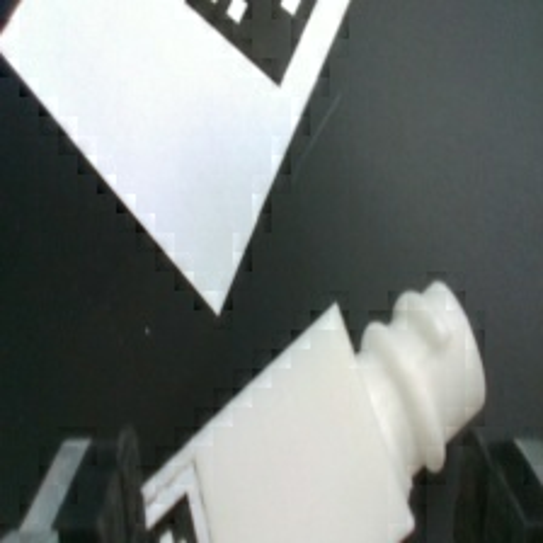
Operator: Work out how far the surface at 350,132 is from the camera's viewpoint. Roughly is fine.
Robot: 0.13 meters
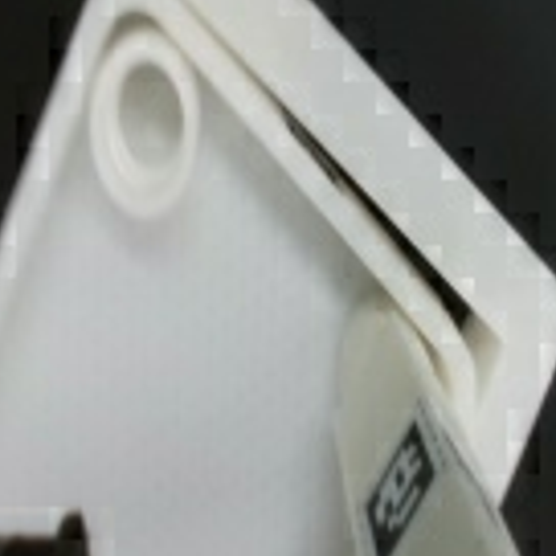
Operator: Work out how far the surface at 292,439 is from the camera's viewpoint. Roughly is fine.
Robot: 0.25 meters
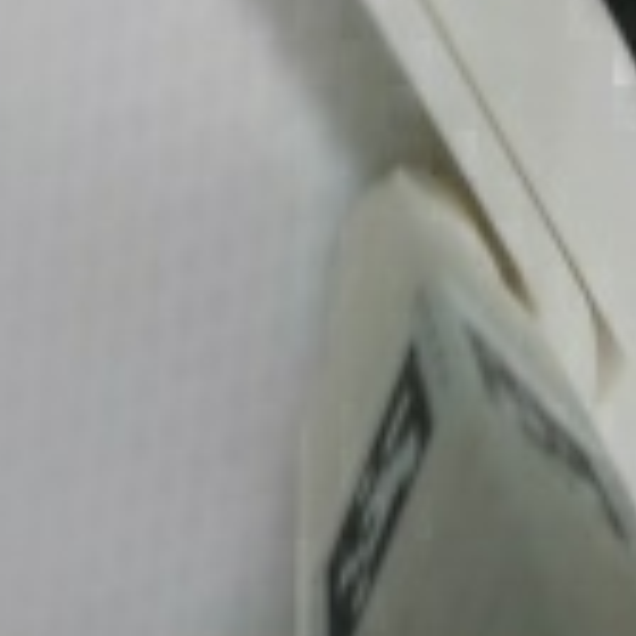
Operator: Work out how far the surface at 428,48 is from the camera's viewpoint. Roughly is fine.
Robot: 0.15 meters
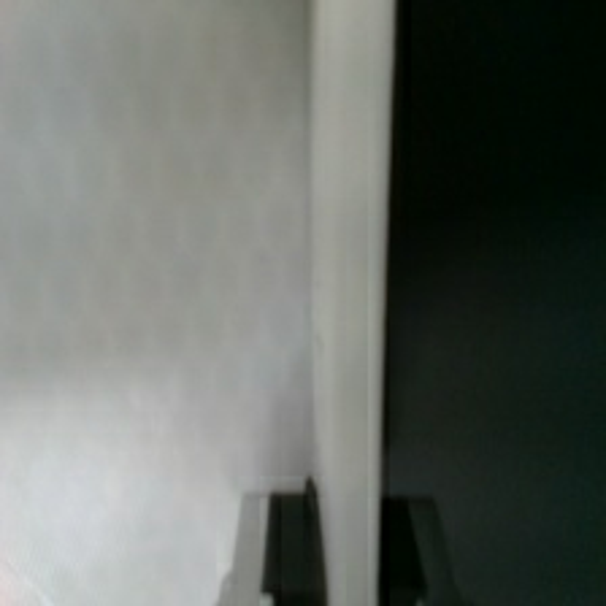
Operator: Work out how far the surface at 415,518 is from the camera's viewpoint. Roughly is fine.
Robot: 0.10 meters
